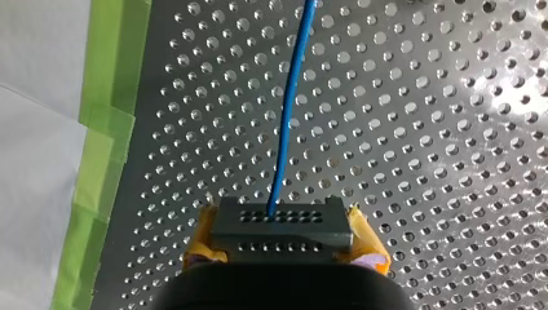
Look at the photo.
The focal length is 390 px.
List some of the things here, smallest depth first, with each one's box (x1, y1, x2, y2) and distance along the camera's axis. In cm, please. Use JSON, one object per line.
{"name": "green tape", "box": [52, 0, 150, 310], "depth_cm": 31.6}
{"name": "white paper sheet", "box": [0, 0, 90, 119], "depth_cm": 33.3}
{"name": "white paper sheet", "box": [0, 87, 87, 310], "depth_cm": 36.8}

